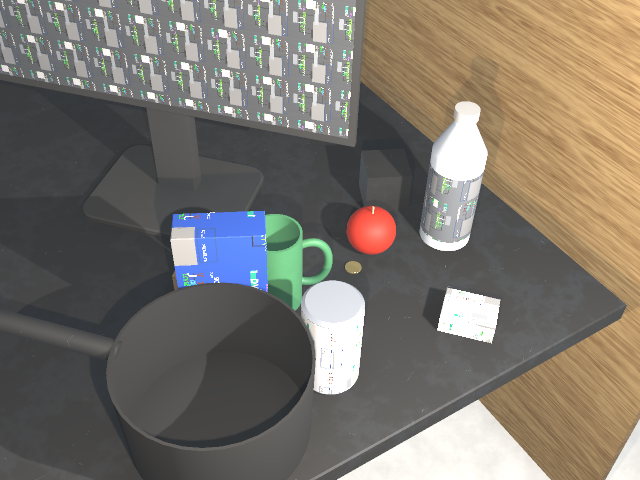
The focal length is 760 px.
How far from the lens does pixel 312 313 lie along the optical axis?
766 millimetres

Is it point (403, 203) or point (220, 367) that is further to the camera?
point (403, 203)

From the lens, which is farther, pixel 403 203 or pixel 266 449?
pixel 403 203

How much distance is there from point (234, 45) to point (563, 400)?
0.950 meters

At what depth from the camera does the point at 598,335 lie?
50.52 inches

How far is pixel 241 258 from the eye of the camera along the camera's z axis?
782 mm

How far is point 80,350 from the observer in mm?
740

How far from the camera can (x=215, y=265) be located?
2.578ft

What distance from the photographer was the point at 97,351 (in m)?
0.739

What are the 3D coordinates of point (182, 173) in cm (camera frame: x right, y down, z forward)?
(-19.1, -9.2, 105.3)

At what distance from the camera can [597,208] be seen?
1.180 m

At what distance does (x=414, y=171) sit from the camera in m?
1.131

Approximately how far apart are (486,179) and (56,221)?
762mm

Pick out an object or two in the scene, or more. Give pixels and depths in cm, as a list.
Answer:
- box [469, 315]: 89.2 cm
- monitor [187, 78]: 92.8 cm

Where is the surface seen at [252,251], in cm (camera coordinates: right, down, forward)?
(-6.9, 1.2, 77.6)

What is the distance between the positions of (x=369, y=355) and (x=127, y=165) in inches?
18.72

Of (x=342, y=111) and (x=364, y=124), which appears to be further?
(x=364, y=124)

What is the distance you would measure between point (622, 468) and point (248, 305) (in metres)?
1.128
